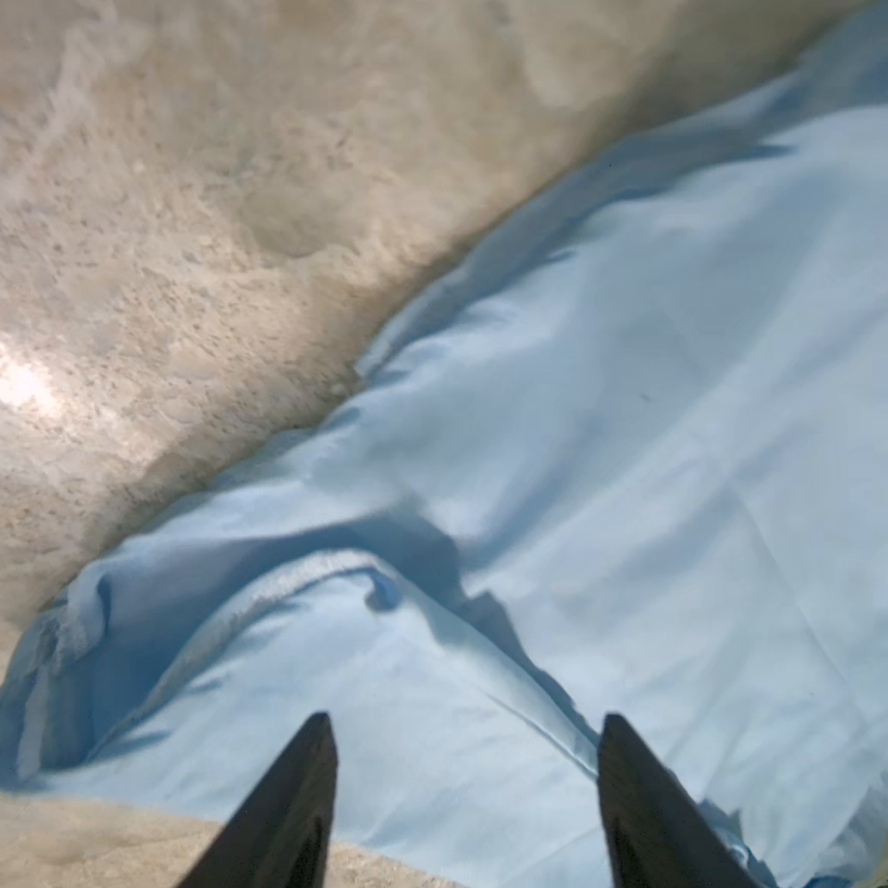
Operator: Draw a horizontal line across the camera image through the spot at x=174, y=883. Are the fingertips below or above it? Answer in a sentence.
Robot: In the camera image, the fingertips are above the spot at x=174, y=883.
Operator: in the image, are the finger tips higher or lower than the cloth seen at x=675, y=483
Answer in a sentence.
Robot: The finger tips are lower in the image.
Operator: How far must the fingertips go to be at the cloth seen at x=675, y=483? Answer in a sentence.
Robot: The straight-line distance between the gripper tips and the cloth seen at x=675, y=483 is 4.4 inches.
